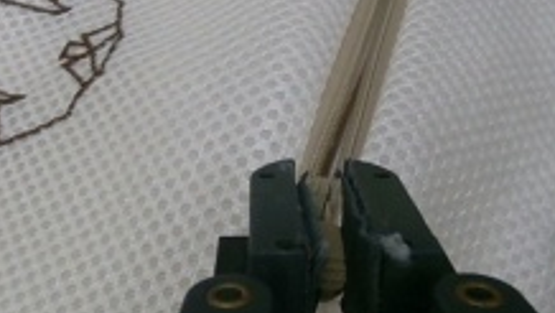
how far away is the small brown outline drawing at column 24, row 54 from the camera in this shot
Options: 51.2 cm | 35.3 cm | 24.4 cm | 16.8 cm
16.8 cm
how far away is the surface at column 3, row 59 from the camera in this shot
Options: 16.7 cm | 30.5 cm | 102.1 cm | 55.8 cm
16.7 cm
how far away is the surface at column 502, row 225 from the camera in this shot
Options: 9.9 cm | 14.8 cm
14.8 cm
how far away is the surface at column 451, row 146 from the camera in this shot
Options: 27.6 cm | 88.4 cm | 49.4 cm | 15.4 cm
15.4 cm
how far away is the surface at column 143, row 62 from the camera in this shot
Options: 17.0 cm | 8.0 cm
17.0 cm
